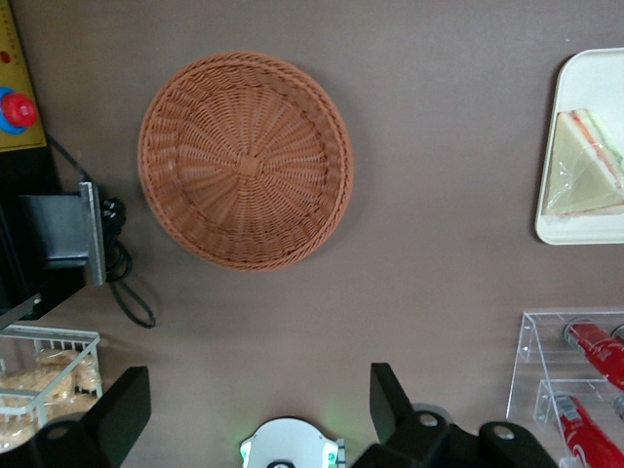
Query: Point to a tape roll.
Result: I can't spot any tape roll.
